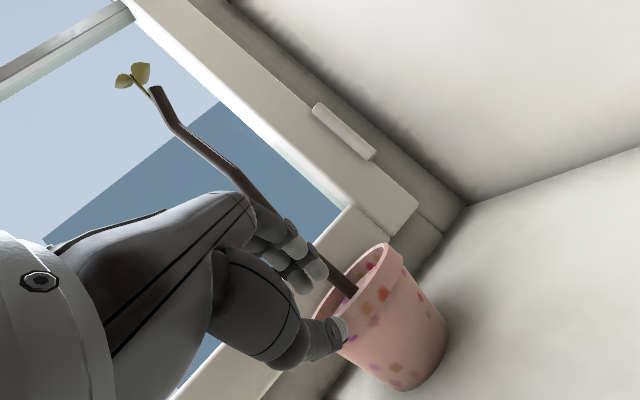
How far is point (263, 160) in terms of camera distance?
10.56 metres

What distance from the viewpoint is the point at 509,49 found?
180 mm

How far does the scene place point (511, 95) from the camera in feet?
0.66

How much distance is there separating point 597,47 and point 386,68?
0.511 ft

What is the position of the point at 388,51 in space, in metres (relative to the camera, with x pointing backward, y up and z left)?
(-0.249, 0.144, -0.066)

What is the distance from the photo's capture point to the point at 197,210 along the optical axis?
8.3cm

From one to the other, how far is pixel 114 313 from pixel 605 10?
24.3 centimetres

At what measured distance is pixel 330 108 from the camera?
0.35 metres

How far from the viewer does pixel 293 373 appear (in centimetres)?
26.3

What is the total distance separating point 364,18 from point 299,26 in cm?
10.4

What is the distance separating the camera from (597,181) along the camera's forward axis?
0.17 metres

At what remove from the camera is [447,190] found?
1.092 feet

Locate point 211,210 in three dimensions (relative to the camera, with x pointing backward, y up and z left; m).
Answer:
(-0.086, -0.004, 0.036)

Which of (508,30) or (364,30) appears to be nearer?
(508,30)

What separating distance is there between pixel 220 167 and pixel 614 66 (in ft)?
0.87

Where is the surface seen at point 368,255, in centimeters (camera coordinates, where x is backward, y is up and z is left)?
(-23.2, -5.0, -4.4)

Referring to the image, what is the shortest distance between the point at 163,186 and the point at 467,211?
1141.2 cm

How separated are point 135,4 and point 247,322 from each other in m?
0.43

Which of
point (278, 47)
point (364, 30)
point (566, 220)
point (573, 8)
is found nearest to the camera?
point (573, 8)

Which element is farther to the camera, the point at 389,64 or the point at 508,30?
the point at 389,64

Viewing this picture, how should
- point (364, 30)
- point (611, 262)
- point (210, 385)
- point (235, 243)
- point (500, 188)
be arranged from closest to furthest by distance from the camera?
point (235, 243) → point (611, 262) → point (210, 385) → point (364, 30) → point (500, 188)

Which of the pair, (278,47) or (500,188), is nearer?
(500,188)

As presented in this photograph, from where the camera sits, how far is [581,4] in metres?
0.14
